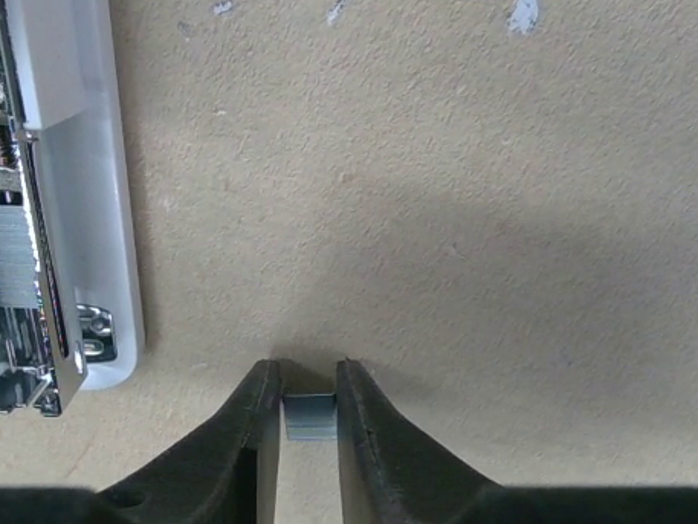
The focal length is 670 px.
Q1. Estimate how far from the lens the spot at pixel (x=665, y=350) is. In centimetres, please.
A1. Around 14.7 cm.

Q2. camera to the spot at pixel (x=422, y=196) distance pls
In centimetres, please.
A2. I'd say 13.4 cm.

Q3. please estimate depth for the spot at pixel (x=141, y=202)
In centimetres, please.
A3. Maybe 13.7 cm.

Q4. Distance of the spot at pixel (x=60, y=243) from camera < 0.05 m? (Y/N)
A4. N

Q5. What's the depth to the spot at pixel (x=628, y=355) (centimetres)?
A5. Roughly 14.8 cm.

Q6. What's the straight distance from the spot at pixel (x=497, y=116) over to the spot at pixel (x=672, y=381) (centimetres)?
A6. 7.3 cm

